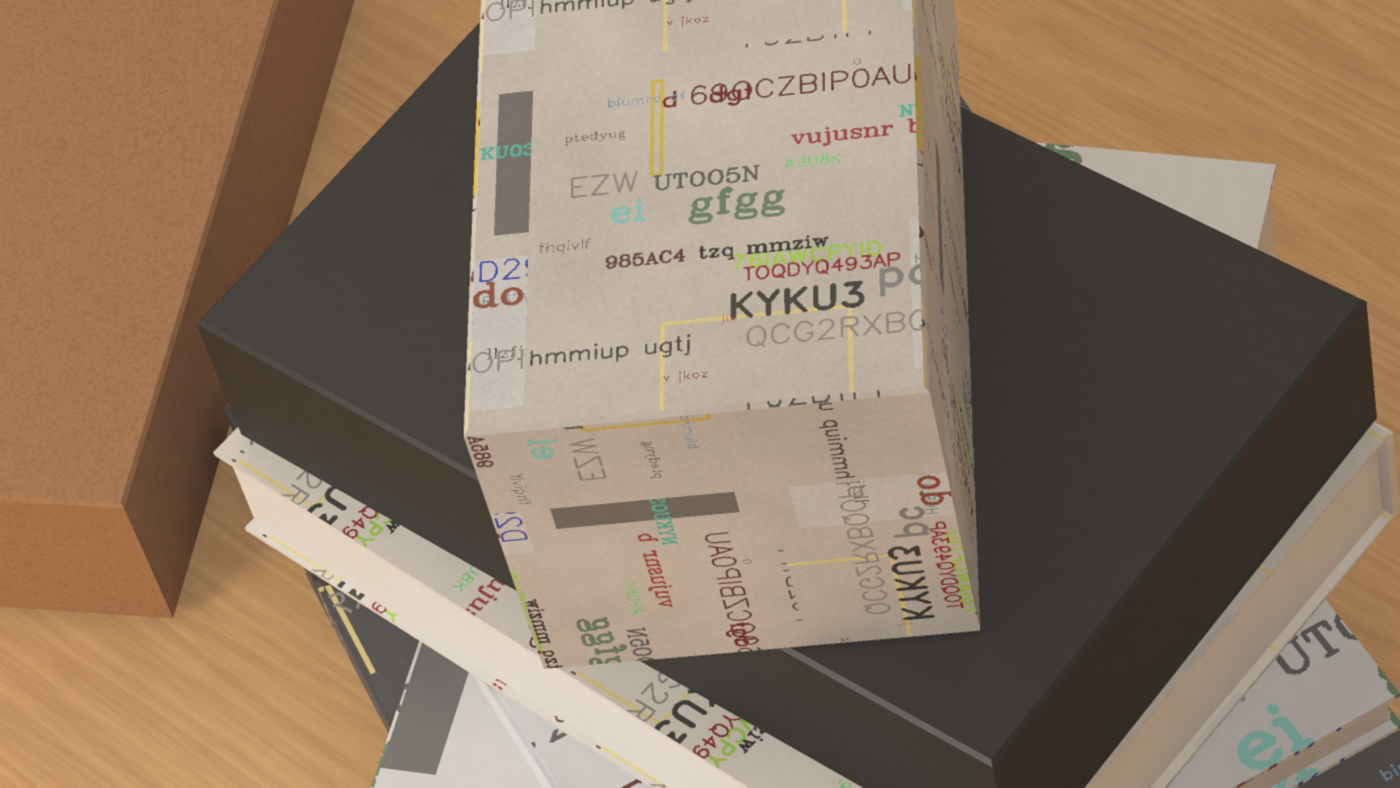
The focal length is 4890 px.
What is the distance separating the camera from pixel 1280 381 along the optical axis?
82.7 cm

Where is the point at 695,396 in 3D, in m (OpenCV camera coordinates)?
(-0.001, 0.000, 0.760)

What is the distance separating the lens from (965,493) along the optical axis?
2.635 feet

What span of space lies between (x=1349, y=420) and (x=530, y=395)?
0.165 m

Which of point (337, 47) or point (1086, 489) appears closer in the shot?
point (1086, 489)

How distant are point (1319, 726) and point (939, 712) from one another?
0.091 meters

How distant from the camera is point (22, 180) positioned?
1.008 m

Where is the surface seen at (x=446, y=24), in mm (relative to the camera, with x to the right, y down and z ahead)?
(-56, -81, 1072)

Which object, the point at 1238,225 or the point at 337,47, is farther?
the point at 337,47

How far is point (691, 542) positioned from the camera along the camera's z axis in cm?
78.6

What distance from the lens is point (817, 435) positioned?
0.763 meters

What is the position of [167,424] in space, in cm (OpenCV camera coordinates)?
(-10.6, 0.6, 97.5)

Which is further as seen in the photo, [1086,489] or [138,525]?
[138,525]

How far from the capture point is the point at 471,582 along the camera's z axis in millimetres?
874

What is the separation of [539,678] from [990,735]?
0.364 feet

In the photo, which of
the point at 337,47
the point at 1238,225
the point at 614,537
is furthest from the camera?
the point at 337,47

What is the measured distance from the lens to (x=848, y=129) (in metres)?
0.787

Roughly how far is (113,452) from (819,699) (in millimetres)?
202

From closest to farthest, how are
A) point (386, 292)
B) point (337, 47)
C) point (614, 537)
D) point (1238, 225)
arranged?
1. point (614, 537)
2. point (386, 292)
3. point (1238, 225)
4. point (337, 47)

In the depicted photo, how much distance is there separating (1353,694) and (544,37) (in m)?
0.187

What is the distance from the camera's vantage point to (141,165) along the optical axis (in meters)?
1.005

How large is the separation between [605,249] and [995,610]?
0.092 metres

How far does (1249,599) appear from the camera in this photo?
84.6cm
